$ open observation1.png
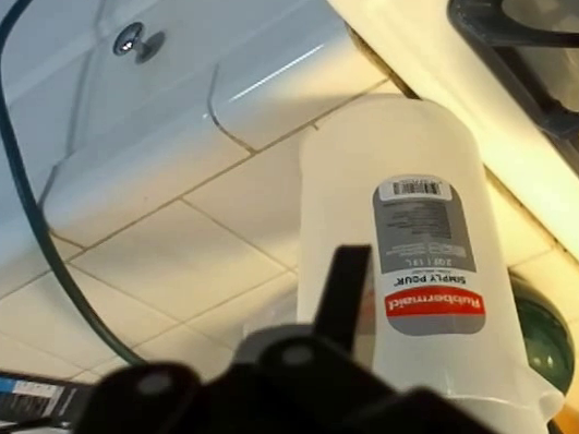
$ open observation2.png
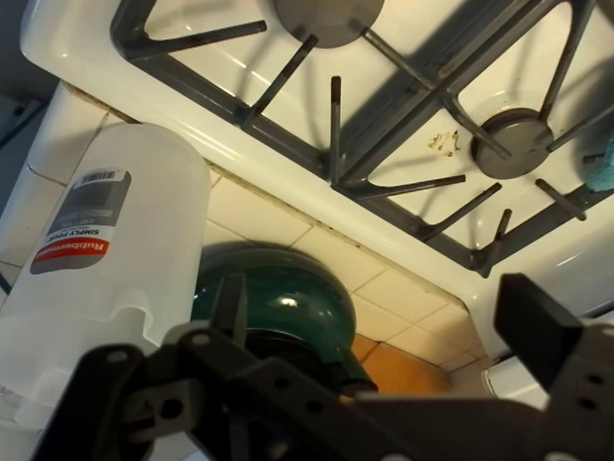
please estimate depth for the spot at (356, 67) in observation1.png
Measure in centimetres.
45.9 cm.
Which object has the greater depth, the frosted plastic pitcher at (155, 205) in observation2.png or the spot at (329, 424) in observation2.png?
The frosted plastic pitcher at (155, 205) in observation2.png.
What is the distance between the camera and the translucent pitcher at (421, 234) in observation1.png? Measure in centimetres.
39.8 cm.
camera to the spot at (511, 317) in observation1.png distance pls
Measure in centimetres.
39.3 cm.
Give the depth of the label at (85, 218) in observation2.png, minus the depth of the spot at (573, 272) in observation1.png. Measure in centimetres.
-32.1 cm.
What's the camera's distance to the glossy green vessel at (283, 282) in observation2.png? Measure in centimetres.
47.4 cm.
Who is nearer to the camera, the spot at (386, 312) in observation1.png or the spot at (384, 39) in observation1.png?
The spot at (386, 312) in observation1.png.
